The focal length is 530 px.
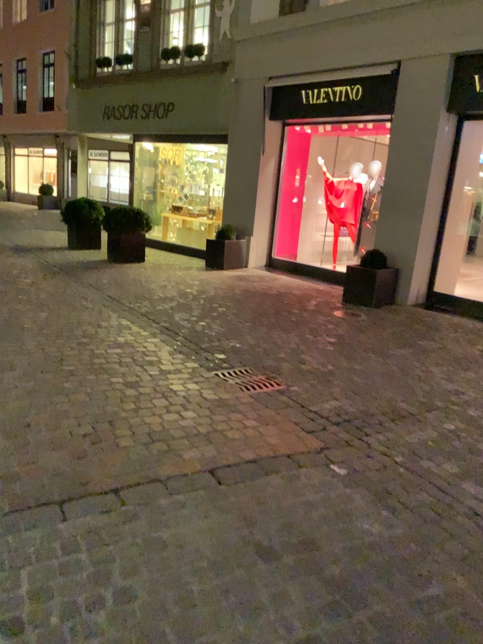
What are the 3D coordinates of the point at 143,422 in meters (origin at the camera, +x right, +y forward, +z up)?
(-0.56, 3.07, -0.62)

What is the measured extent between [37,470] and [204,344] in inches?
99.1

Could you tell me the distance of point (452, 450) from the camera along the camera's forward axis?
10.3ft

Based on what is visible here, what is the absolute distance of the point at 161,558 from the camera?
193 cm

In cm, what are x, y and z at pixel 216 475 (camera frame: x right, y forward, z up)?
(-12, 257, -78)

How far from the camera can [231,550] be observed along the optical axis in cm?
202

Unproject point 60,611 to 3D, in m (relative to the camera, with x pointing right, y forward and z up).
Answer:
(-0.56, 1.64, -0.91)

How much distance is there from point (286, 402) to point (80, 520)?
5.98 ft

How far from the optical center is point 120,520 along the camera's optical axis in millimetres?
2139

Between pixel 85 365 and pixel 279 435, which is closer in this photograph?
pixel 279 435

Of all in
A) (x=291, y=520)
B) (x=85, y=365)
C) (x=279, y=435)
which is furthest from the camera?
(x=85, y=365)

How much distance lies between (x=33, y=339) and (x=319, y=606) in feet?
10.9

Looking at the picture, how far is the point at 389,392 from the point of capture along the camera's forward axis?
4008 millimetres

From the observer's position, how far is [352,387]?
406 cm

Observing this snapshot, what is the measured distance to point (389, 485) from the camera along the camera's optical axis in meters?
2.65

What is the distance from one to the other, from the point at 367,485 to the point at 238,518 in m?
0.74

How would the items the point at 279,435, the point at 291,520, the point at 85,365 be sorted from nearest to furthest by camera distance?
the point at 291,520
the point at 279,435
the point at 85,365

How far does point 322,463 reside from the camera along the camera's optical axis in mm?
2812

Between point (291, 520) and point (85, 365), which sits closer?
point (291, 520)

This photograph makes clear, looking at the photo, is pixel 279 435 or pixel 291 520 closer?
pixel 291 520

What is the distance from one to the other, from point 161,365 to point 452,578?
2665mm

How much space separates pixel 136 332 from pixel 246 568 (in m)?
3.30

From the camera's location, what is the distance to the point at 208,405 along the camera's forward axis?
136 inches
